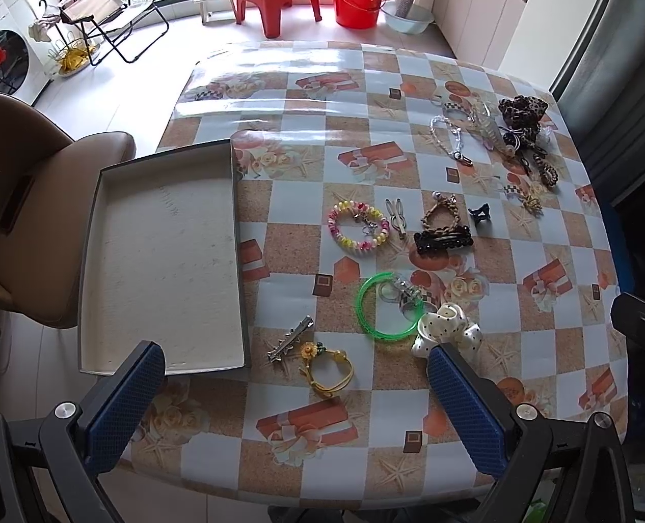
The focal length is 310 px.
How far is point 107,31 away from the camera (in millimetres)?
1120

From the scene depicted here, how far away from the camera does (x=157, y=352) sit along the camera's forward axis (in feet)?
0.338

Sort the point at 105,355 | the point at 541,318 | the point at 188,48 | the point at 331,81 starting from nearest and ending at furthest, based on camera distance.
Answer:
the point at 105,355
the point at 541,318
the point at 331,81
the point at 188,48

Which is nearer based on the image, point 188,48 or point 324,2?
point 188,48

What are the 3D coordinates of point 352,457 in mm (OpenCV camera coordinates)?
(36, 205, 282)

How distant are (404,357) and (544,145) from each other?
472 mm

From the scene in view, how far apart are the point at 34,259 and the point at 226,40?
5.175 ft

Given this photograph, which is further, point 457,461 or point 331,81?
point 331,81

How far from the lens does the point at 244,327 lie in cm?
30.7

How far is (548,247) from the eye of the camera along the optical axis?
0.382m

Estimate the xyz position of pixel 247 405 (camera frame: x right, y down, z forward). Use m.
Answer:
(-0.077, 0.155, 0.303)

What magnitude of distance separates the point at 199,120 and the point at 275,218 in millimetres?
228

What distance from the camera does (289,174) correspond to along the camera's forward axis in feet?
1.332

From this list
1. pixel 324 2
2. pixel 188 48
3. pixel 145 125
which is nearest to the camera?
pixel 145 125

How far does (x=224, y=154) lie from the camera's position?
0.393 m

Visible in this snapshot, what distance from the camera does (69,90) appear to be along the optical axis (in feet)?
4.319

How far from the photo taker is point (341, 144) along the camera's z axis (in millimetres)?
426

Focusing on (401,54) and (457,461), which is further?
(401,54)

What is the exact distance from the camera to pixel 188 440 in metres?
0.279

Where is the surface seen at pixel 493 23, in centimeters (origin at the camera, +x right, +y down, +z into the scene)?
(72.2, -94.4, 85.1)

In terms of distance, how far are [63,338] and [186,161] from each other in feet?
3.149

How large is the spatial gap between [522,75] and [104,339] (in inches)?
43.90

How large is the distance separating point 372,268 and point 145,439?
334mm
